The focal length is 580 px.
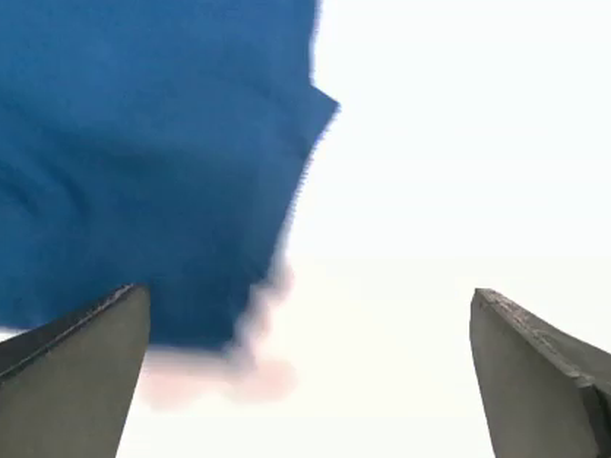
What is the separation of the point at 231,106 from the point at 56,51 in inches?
2.08

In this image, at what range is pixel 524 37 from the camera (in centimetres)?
25.6

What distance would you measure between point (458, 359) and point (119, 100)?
18.3cm

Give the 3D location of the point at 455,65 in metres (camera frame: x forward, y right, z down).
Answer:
(0.254, 0.067, -0.073)

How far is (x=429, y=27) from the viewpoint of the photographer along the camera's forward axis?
25.2 centimetres

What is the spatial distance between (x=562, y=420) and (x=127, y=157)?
0.454 ft

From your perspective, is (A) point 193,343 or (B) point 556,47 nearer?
(A) point 193,343

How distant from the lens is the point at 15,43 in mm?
169

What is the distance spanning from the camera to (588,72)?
0.26m

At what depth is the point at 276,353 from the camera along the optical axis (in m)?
0.25

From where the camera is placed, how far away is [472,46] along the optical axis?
0.833ft

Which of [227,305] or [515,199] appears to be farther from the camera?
[515,199]

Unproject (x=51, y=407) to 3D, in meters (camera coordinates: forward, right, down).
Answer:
(0.101, -0.044, 0.031)

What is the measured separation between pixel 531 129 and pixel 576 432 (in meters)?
0.20

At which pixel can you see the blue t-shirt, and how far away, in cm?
(89, 84), 17.2 cm

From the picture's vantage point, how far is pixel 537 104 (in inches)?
10.17

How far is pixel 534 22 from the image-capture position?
25.6 centimetres

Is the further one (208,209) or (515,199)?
(515,199)
